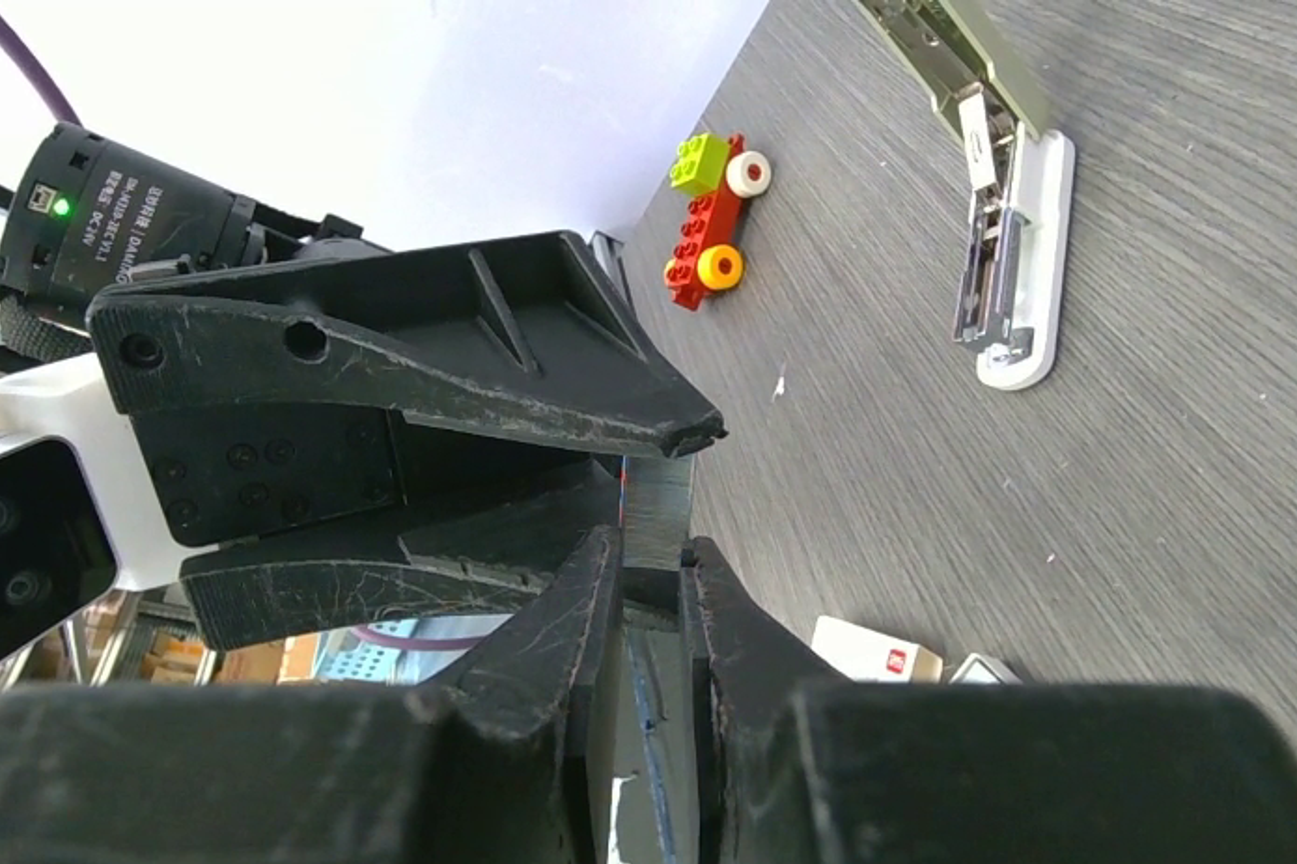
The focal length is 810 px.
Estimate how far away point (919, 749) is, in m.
0.033
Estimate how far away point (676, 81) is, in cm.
71.7
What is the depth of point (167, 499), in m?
0.178
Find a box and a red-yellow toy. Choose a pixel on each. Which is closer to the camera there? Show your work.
Box: pixel (876, 657), depth ≈ 30.3 cm
Red-yellow toy: pixel (721, 172), depth ≈ 52.0 cm
Compare the depths: 30.3 < 52.0
Answer: box
